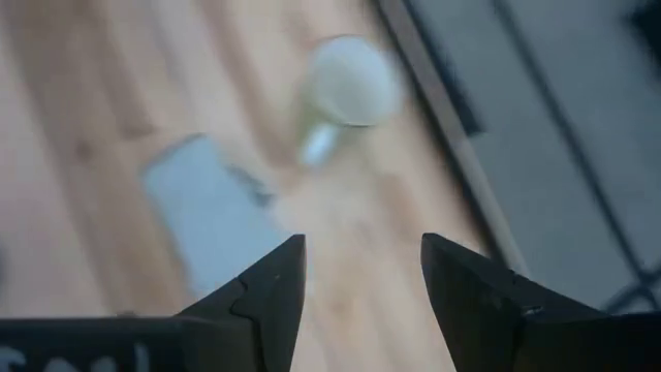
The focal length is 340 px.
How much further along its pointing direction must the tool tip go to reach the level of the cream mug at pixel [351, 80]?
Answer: The cream mug at pixel [351, 80] lies ahead of the gripper tips, along the gripper axis, by 23.7 cm.
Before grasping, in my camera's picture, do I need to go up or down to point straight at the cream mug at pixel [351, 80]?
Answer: Pointing the TCP at the cream mug at pixel [351, 80] means moving it in the image up.
